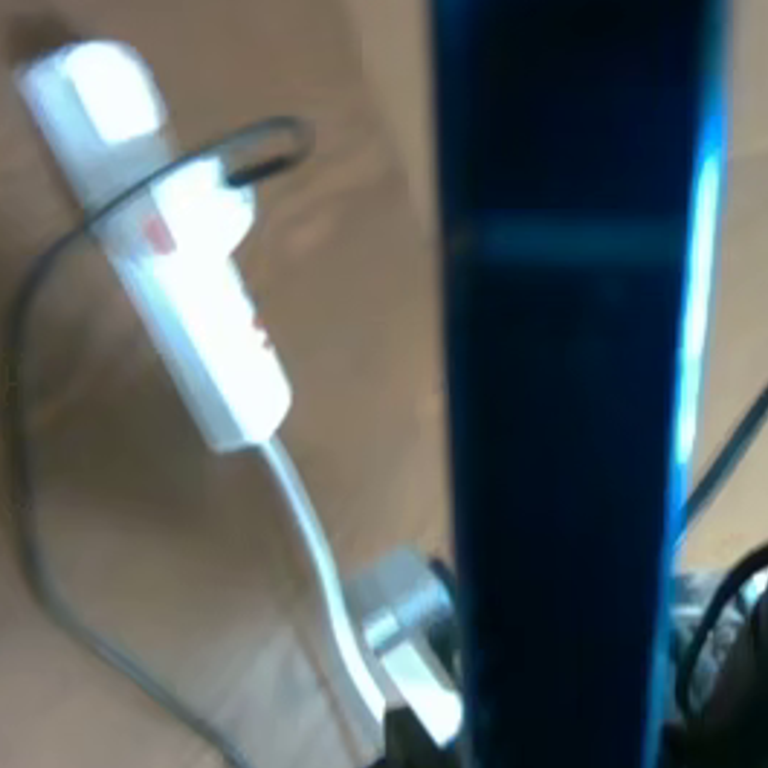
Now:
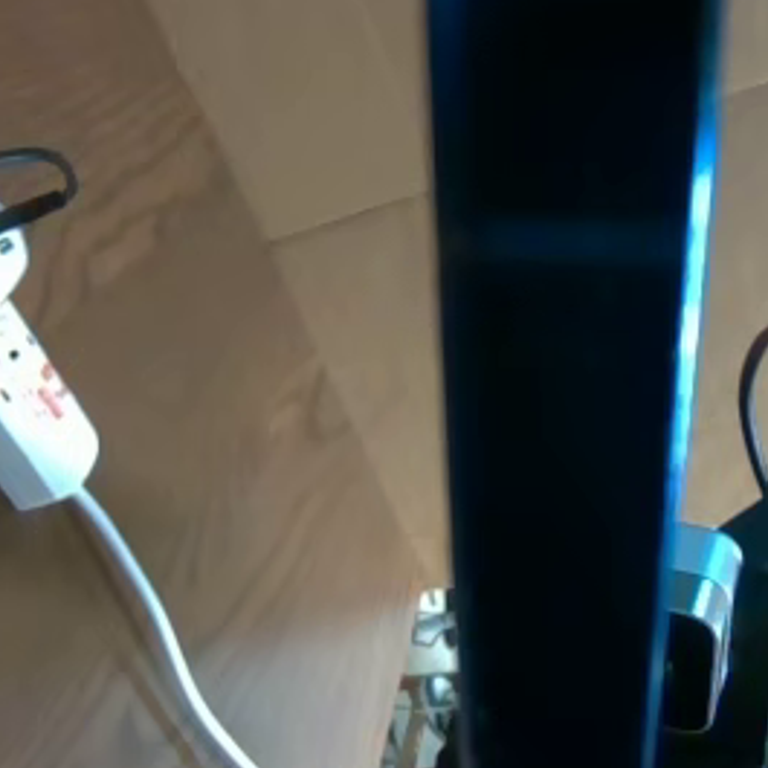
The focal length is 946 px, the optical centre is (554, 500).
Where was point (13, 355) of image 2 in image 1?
[228, 302]
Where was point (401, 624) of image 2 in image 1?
hidden
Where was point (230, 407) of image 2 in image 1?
[389, 387]
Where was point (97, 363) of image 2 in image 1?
[283, 329]
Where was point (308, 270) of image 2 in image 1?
hidden
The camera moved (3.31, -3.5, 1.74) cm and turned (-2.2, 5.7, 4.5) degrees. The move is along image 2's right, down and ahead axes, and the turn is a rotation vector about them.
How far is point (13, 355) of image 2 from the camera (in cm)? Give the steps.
Same point in image 1: (228, 302)
Lens distortion: small
Corrected for the turn = (228, 302) rotated by (2.2, -5.7, -4.5) degrees = (98, 286)
Shift in x = 98 − 13 = 85 px
Pixels from centre = 98 − 554 = -456 px
Depth = (focal length × move right − pixels from centre × move ahead) / shift = (946 × 3.31 − (-456) × 1.74) / 85 = (3131.26 − (-793.44)) / 85 = 3924.7 / 85 = 46.2 cm
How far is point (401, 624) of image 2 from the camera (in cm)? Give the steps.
Same point in image 1: hidden, so can't triangulate
Depth by eye ≈ 95.1 cm
